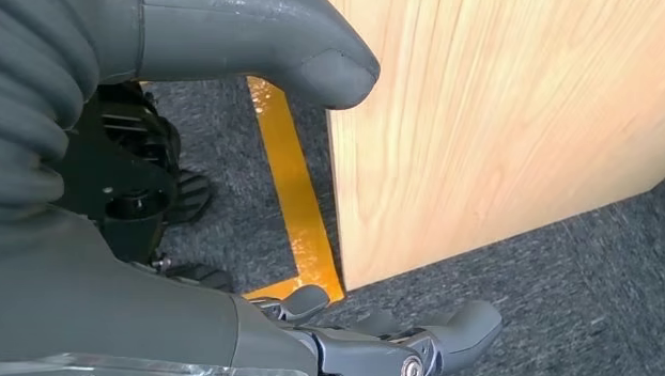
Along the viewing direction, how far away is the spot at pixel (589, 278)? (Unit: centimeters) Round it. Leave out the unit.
67
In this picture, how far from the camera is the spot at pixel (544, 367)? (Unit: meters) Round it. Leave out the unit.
0.62
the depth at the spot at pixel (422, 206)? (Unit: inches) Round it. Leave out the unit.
20
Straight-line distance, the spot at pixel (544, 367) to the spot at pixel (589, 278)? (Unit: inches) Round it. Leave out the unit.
6
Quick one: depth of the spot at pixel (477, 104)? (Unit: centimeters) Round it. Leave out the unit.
36
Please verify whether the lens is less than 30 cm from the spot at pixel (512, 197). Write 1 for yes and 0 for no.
0
